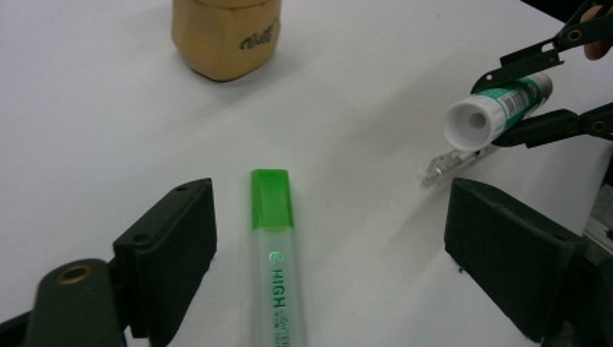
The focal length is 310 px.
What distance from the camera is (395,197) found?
8.55 inches

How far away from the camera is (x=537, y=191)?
0.246 m

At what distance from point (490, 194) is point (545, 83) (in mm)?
151

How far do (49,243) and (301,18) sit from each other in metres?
0.278

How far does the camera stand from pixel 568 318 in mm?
66

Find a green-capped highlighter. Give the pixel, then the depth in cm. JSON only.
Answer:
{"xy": [275, 245], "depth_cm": 16.9}

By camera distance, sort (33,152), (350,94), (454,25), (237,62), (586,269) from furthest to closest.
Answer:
(454,25)
(350,94)
(237,62)
(33,152)
(586,269)

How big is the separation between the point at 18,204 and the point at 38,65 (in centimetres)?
11.4

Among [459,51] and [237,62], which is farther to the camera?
[459,51]

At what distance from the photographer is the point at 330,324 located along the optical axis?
6.49 inches

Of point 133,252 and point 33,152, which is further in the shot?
point 33,152

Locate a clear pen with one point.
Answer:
(453, 159)

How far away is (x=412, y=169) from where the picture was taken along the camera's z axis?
23.4 cm

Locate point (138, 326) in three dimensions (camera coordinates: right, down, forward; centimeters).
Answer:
(-3.7, 3.4, 6.9)

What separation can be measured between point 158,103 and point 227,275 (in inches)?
5.28

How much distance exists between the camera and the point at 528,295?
0.071 meters

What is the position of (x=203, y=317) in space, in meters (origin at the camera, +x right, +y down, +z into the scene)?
(-0.051, 0.071, 0.155)

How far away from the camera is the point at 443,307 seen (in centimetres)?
18.2

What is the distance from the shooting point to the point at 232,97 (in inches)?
9.42
